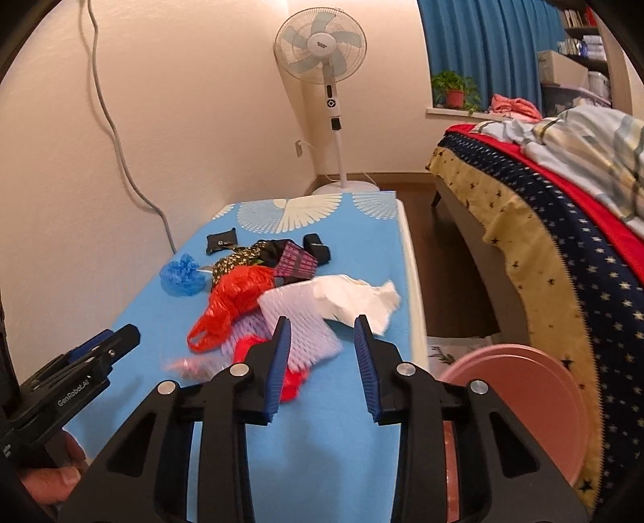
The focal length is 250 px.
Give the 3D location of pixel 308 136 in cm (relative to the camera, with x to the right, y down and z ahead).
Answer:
(-8.2, -78.7, 138.1)

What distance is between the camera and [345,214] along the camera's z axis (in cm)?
50.2

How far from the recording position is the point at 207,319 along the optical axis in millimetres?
271

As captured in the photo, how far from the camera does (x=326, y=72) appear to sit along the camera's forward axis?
0.952 metres

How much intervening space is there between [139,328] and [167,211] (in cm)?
25.6

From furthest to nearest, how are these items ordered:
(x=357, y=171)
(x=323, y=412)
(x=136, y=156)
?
(x=357, y=171)
(x=136, y=156)
(x=323, y=412)

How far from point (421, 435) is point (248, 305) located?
0.262 meters

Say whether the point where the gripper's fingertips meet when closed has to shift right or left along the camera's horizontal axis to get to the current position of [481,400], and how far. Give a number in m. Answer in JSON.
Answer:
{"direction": "right", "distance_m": 0.048}

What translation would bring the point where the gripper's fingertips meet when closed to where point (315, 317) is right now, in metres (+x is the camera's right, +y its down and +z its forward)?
(-0.008, 0.020, 0.130)

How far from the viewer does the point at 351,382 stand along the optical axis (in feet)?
0.721

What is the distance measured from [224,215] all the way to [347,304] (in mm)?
462

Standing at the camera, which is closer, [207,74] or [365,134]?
[207,74]

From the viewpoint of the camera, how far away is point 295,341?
0.234 m

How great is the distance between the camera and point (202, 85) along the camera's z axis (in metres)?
0.471

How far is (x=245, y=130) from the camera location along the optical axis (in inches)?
28.47

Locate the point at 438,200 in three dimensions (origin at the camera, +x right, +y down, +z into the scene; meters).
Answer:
(0.586, -0.321, 1.119)

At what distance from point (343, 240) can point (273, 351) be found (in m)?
0.345

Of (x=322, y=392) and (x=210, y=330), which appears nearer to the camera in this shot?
(x=322, y=392)

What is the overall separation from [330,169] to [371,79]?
657 mm

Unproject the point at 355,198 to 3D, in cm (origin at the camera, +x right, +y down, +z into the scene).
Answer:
(7.7, -15.0, 54.9)

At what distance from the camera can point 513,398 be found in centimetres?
24.8

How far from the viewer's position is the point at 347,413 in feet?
0.635

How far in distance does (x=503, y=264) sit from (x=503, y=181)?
0.601 ft

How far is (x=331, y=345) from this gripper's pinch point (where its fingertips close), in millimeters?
120

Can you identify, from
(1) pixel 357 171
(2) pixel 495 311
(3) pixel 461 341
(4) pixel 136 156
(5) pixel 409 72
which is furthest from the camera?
(1) pixel 357 171

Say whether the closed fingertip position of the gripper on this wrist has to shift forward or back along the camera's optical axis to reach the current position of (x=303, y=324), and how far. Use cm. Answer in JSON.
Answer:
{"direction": "forward", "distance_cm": 12.0}

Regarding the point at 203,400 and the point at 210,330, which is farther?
the point at 210,330
